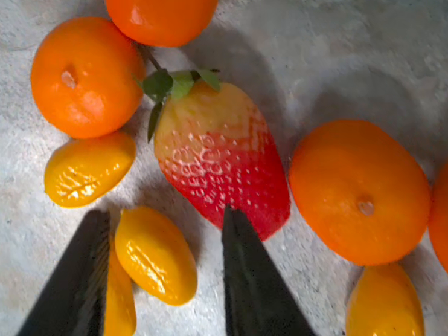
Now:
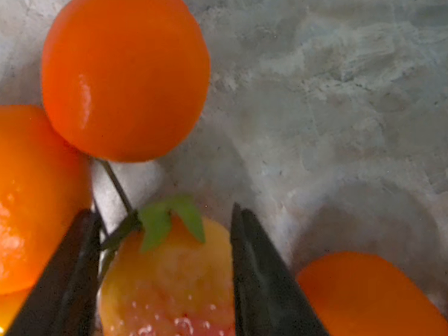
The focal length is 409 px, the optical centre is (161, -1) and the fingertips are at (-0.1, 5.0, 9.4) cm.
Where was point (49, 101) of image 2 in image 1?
[111, 4]
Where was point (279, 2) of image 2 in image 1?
out of view
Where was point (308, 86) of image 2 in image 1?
out of view
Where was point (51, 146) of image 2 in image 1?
[114, 40]
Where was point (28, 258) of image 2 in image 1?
[104, 111]
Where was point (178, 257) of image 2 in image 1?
[200, 100]
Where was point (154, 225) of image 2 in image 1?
[181, 80]
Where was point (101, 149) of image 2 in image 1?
[145, 38]
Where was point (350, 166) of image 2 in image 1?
[343, 59]
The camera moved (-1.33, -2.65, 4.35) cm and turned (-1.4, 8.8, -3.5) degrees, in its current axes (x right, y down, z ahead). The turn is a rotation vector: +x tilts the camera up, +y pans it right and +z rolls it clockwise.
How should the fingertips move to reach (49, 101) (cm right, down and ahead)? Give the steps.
Same point in image 1: (111, 4)
Lens distortion: small
Without the rotation = (111, 4) rotated by (1.4, -8.8, 3.5) degrees = (46, -11)
Parallax in y = -11 − 101 = -112 px
Pixels from centre = -11 − (-1) = -10 px
Depth = (focal length × move down − pixels from centre × move ahead) / parallax = (409 × (-2.65) − (-10) × 4.35) / (-112) = (-1083.85 − (-43.5)) / (-112) = -1040.35 / (-112) = 9.3 cm
Right of the camera = (x − centre x) × depth / focal length = (49 − 161) × 9.3 / 409 = -2.5 cm
Down from the camera = (y − centre y) × depth / focal length = (101 − (-1)) × 9.3 / 409 = 2.3 cm
Offset = (right, down, depth) − fingertips = (-2.5, 2.3, 9.3) − (-0.1, 5.0, 9.4) = (-2.4, -2.7, -0.1) cm
Between the fingers? no
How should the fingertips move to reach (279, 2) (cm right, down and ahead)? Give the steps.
Same point in image 1: out of view, so can't triangulate
Depth by eye ≈ 12.2 cm
Right of the camera = (x − centre x) × depth / focal length = (279 − 161) × 12.2 / 409 = 3.5 cm
Down from the camera = (y − centre y) × depth / focal length = (2 − (-1)) × 12.2 / 409 = 0.1 cm
Offset = (right, down, depth) − fingertips = (3.5, 0.1, 12.2) − (-0.1, 5.0, 9.4) = (3.6, -4.9, 2.8) cm
Between the fingers? no
